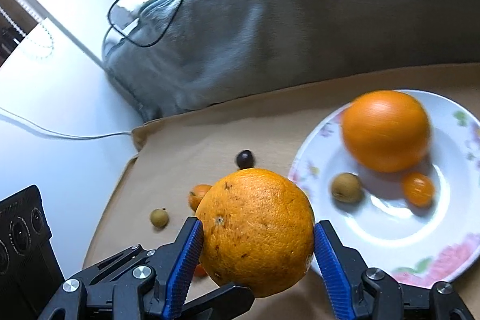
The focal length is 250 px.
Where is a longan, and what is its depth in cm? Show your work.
Position in the image: (346, 187)
Endpoints: (347, 172), (347, 204)
Span in the image = 204 − 172 = 32 px
Actual span ≈ 2.6 cm
Depth = focal length × actual span / span in the image = 250 × 2.6 / 32 = 20.3 cm
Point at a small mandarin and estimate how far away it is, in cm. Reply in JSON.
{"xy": [418, 189], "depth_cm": 15.8}
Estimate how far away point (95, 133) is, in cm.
44.8
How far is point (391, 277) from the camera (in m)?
0.069
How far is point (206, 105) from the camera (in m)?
0.404
